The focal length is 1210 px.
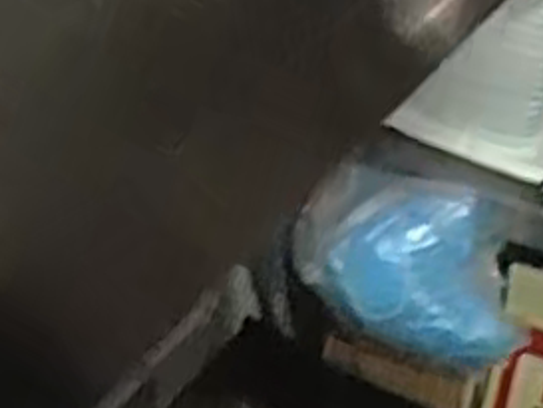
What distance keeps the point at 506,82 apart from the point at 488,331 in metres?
0.26

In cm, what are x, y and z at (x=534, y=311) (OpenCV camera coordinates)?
(24.9, 10.2, 115.1)

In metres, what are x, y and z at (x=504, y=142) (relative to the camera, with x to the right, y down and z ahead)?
(0.217, -0.058, 1.132)

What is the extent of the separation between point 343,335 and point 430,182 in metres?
0.17

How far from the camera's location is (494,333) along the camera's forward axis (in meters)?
1.06

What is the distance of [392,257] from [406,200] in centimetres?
5.2

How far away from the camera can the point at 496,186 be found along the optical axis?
3.616ft

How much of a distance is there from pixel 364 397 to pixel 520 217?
0.25 meters

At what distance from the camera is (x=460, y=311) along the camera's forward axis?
1.05 metres

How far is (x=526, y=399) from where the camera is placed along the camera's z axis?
122.1cm

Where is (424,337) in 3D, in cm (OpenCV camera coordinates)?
(13.4, 11.7, 106.5)

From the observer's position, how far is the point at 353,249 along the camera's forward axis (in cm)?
102.5

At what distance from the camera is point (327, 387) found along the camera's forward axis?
955 mm

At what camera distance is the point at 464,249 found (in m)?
1.04

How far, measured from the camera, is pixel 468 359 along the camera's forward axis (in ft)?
3.54

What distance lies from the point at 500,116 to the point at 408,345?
10.52 inches

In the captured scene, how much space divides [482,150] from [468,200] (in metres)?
0.09

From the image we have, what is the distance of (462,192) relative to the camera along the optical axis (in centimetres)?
107.7
